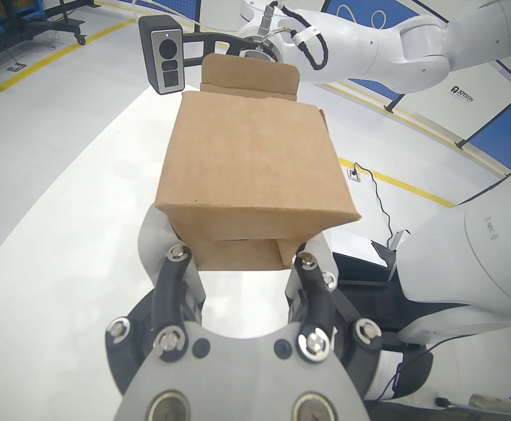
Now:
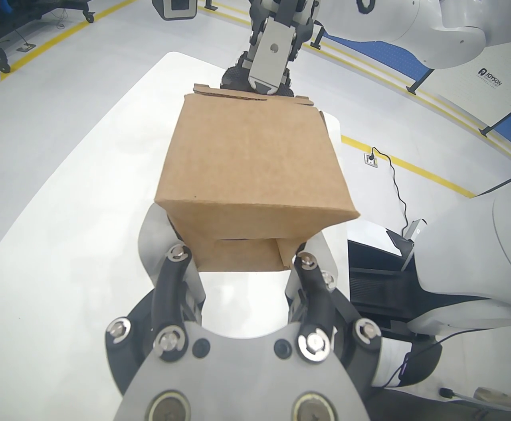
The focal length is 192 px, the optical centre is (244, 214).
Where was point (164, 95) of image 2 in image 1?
[155, 118]
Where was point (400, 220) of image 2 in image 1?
[385, 231]
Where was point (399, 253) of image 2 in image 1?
[385, 264]
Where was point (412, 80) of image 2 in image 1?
[389, 100]
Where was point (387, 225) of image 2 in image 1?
[372, 236]
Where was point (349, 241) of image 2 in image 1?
[334, 254]
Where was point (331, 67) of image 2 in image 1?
[313, 90]
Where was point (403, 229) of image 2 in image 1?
[388, 240]
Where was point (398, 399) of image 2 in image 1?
[395, 410]
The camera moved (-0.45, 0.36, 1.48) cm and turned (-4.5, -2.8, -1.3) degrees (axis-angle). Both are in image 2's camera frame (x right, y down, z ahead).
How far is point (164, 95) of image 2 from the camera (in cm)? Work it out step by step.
Match in image 1: (155, 118)
Lens distortion: small
Corrected for the turn = (155, 118) rotated by (4.5, 2.8, 1.3) degrees = (165, 99)
Disparity in y = 99 - 95 = 4 px, too small to triangulate
Estimated depth ≈ 47.4 cm
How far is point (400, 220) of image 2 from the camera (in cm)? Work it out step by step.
Match in image 1: (385, 231)
Lens distortion: too large to triangulate
Estimated depth ≈ 134.4 cm
